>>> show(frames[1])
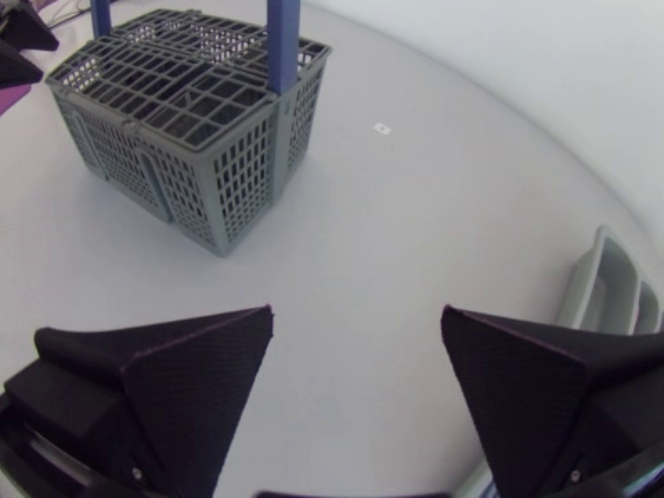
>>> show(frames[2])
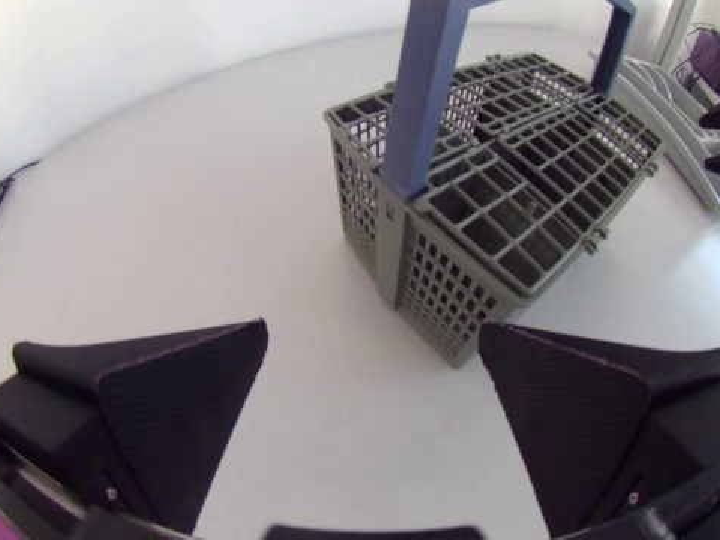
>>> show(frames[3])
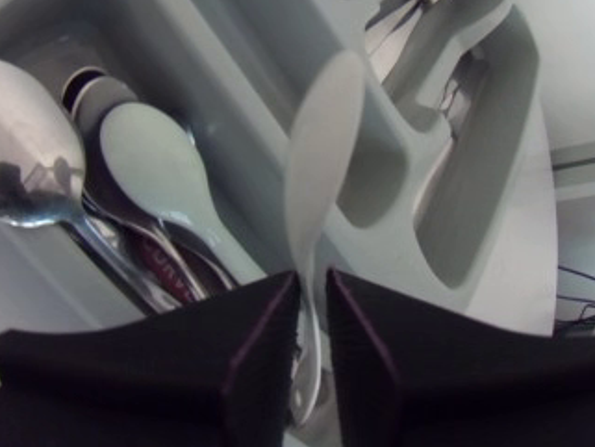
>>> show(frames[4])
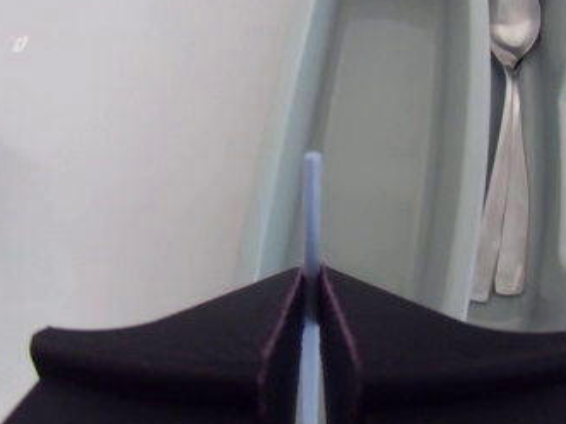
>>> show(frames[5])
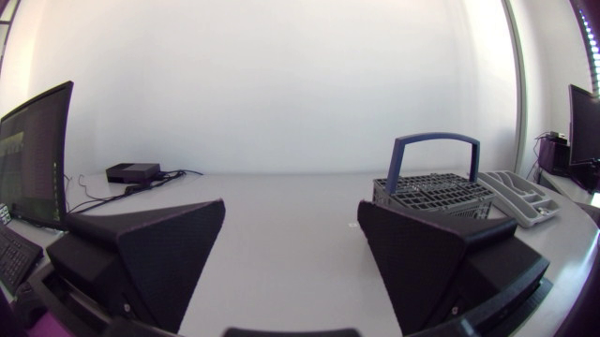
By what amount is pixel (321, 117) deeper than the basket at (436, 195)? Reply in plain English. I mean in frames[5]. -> The additional distance from the camera to pixel (321, 117), beyond the basket at (436, 195), is 49.1 cm.
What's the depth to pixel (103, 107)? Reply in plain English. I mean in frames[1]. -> Pixel (103, 107) appears at a camera distance of 14.6 cm.
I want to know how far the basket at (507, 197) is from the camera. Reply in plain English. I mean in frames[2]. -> Relative to the camera, the basket at (507, 197) sits at a depth of 13.8 cm.
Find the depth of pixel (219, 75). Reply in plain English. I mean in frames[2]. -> Along the camera's viewing axis, pixel (219, 75) is 44.7 cm out.
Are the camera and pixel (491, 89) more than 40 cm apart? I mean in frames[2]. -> No.
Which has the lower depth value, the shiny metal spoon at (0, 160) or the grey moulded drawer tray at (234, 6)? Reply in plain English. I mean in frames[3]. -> The nearer to the camera, of the shiny metal spoon at (0, 160) and the grey moulded drawer tray at (234, 6), is the shiny metal spoon.
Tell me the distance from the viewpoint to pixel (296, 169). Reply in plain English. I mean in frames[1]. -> Pixel (296, 169) lies at roughly 29.3 cm from the camera.
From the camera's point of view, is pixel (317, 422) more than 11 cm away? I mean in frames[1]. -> Yes.
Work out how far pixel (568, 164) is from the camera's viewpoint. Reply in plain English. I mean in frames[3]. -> Judging by eye, pixel (568, 164) is 47.0 cm from the camera.
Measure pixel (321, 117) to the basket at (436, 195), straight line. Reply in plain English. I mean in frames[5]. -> Measured point to point, pixel (321, 117) and the basket at (436, 195) are 54.7 cm apart.
